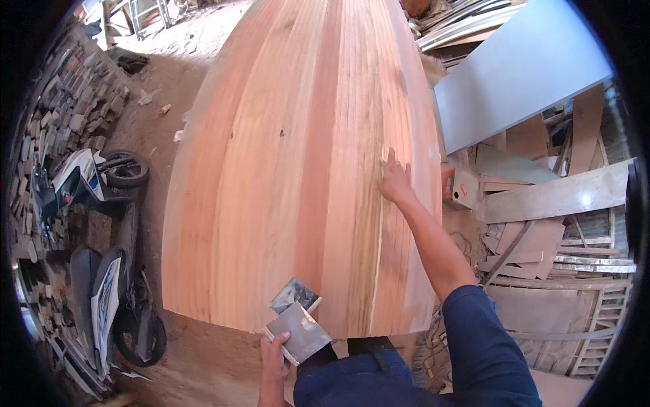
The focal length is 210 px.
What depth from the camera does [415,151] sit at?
59.2 centimetres

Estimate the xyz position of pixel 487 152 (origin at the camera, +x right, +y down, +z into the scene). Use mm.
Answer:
(1381, -487, 1298)

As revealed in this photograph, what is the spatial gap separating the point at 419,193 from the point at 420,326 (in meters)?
0.425

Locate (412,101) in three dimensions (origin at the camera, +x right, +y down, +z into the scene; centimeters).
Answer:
(31.7, -38.4, 62.0)

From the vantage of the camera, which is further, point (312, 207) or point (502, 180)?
point (502, 180)

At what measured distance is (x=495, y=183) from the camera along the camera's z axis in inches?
49.86

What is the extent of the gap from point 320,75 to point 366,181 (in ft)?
1.285

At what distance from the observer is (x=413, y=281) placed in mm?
550

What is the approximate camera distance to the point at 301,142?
562mm

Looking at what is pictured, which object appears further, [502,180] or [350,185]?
[502,180]

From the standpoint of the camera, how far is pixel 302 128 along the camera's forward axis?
1.859ft

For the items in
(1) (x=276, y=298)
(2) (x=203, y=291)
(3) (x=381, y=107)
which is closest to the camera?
(1) (x=276, y=298)

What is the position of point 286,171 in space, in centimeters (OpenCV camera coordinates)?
(-9.8, -10.3, 54.6)

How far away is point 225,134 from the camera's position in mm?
533

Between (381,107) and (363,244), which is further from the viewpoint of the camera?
(381,107)

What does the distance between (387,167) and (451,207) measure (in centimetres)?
99.9

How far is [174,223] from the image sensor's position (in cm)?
48.9

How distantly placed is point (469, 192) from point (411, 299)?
95.0cm

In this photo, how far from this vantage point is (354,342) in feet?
2.237

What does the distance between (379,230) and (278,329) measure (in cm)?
36.2

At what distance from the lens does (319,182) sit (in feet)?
1.819

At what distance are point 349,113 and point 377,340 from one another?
0.752m

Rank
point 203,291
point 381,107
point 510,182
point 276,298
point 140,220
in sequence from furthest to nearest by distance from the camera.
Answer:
point 510,182, point 140,220, point 381,107, point 203,291, point 276,298
